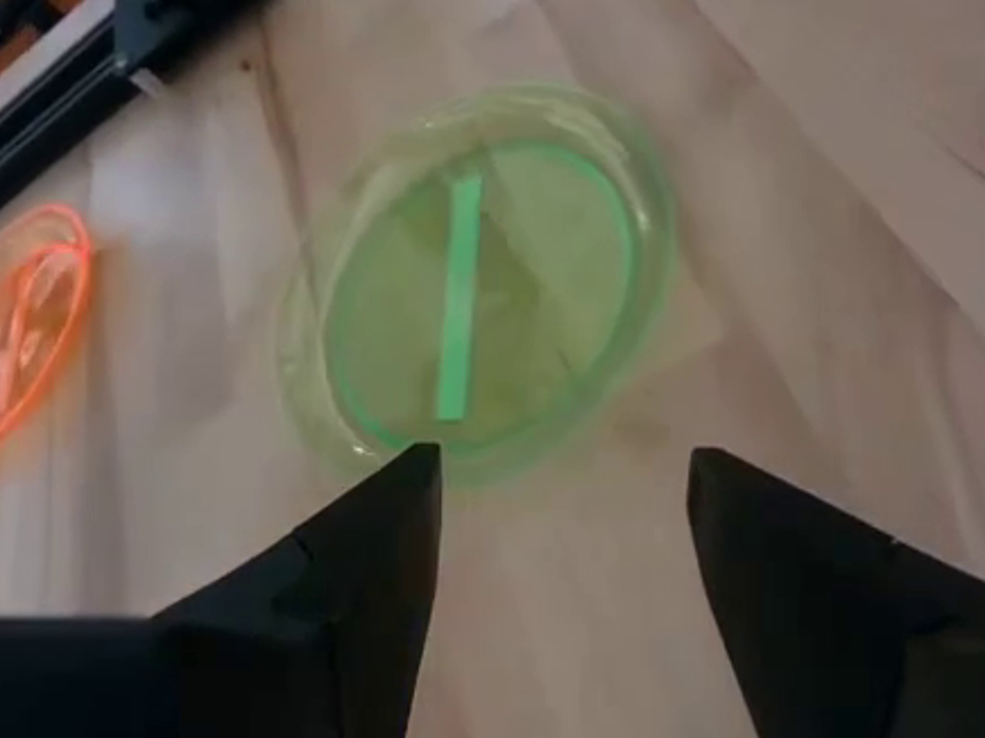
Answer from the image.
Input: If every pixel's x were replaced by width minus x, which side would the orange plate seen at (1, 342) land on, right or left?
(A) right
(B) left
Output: (A) right
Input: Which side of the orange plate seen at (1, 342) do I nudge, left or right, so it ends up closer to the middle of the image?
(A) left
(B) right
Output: (A) left
